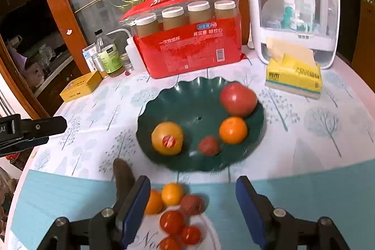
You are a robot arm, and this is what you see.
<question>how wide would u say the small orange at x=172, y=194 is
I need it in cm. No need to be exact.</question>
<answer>3 centimeters</answer>
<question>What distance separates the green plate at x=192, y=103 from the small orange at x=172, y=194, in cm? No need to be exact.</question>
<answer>21 centimeters</answer>
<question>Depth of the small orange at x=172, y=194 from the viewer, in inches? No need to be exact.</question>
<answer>9 inches</answer>
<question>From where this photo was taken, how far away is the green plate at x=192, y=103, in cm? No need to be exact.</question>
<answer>37 centimeters</answer>
